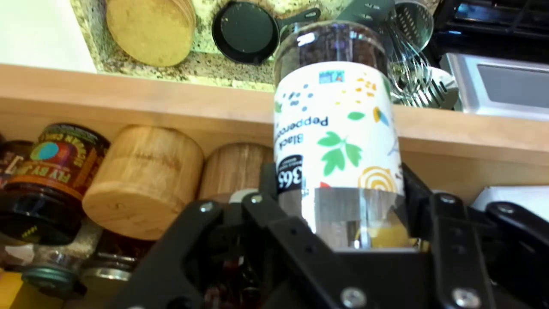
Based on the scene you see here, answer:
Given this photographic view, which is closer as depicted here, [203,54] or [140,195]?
[140,195]

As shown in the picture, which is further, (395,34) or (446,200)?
(395,34)

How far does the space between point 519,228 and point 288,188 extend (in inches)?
3.22

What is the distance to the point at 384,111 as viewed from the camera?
0.485ft

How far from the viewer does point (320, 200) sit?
12.4 centimetres

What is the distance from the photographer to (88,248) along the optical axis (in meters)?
0.304

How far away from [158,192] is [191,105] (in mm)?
79

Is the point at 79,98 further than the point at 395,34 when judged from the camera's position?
No

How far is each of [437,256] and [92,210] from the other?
0.856 feet

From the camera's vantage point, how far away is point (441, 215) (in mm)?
108

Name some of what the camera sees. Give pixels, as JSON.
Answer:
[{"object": "clear cylindrical spice bottle", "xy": [339, 129]}]

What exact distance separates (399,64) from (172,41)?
0.482 meters

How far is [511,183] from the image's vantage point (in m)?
0.323

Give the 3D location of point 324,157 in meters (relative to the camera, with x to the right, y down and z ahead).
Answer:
(0.020, 0.001, 0.130)

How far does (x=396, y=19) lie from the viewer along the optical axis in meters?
0.554

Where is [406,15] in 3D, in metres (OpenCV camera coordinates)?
(0.225, -0.242, 0.543)

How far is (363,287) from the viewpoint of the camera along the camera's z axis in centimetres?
7.1

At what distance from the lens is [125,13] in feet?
2.145
